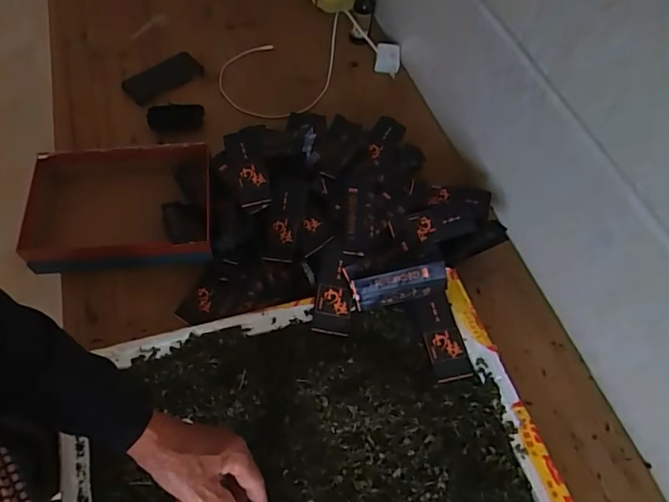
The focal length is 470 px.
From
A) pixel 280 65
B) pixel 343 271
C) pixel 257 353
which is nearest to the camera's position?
pixel 257 353

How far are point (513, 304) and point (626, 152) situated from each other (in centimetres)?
28.1

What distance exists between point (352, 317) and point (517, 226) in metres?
0.358

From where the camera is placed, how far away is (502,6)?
76.2 cm

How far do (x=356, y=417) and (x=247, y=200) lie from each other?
366mm

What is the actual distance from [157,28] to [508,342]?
938 millimetres

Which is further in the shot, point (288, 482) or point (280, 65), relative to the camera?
point (280, 65)

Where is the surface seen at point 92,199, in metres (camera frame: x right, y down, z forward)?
(-0.397, -0.085, 0.728)

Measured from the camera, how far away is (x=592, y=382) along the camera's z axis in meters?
0.744

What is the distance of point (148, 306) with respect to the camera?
709 mm

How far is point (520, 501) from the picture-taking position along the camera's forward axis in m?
0.608

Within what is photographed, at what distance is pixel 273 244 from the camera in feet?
2.418

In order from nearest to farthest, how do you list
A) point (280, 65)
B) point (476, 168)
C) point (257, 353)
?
point (257, 353) → point (476, 168) → point (280, 65)

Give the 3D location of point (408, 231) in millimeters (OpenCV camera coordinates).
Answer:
(111, -31, 770)

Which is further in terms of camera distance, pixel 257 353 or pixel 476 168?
pixel 476 168

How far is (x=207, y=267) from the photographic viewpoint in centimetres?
74.1

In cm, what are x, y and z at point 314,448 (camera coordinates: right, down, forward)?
(-2.7, 24.7, 58.8)

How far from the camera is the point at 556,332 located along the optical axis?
779mm

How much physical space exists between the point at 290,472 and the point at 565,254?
0.522 metres

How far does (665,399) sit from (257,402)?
503mm

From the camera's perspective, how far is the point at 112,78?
0.950 m

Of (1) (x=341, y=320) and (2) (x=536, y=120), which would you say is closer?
(1) (x=341, y=320)

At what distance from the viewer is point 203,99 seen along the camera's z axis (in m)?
0.921
